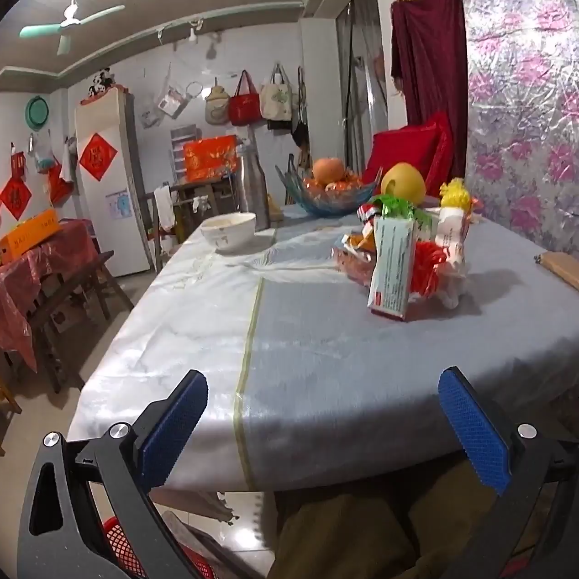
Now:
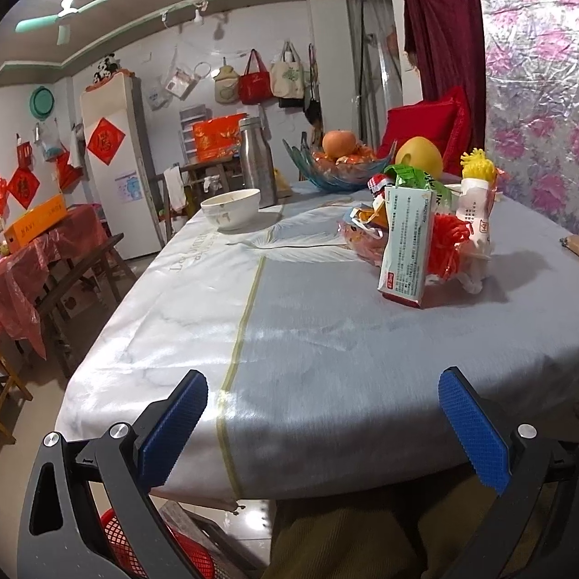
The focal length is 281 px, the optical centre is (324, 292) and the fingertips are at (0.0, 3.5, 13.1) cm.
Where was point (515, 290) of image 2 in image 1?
[489, 304]
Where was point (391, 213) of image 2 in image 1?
[378, 241]
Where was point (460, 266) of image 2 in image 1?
[439, 285]
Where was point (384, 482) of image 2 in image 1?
[380, 472]
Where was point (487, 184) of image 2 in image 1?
[463, 212]
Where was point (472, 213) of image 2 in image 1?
[449, 238]
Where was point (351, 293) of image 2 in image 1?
[344, 310]
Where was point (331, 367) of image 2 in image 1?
[330, 372]
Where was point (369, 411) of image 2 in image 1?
[364, 407]
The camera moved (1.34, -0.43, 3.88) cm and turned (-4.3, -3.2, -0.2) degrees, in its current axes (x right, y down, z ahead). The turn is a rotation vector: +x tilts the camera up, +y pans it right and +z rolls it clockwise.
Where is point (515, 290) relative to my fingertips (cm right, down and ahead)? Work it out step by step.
In image 1: (489, 304)
Lens distortion: too large to triangulate
Depth by eye ≈ 25.9 cm
Right of the camera ≈ 21.1 cm
Down from the camera ≈ -0.2 cm
Offset = (right, down, depth) − fingertips = (21.1, -0.2, 25.9) − (0.0, 3.5, 13.1) = (21.1, -3.7, 12.8) cm
Between the fingers? no
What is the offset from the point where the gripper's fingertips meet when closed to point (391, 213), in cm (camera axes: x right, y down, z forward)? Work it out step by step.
In image 1: (378, 241)
Lens distortion: small
Without the rotation = (378, 241) rotated by (4.3, 3.2, 0.2) degrees = (396, 218)
Parallax in x = 396 − 391 = 5 px, too small to triangulate
Depth by eye ≈ 23.2 cm
Right of the camera ≈ 5.7 cm
Down from the camera ≈ -6.8 cm
Offset = (right, down, depth) − fingertips = (5.7, -6.8, 23.2) − (0.0, 3.5, 13.1) = (5.7, -10.3, 10.1) cm
Between the fingers? no
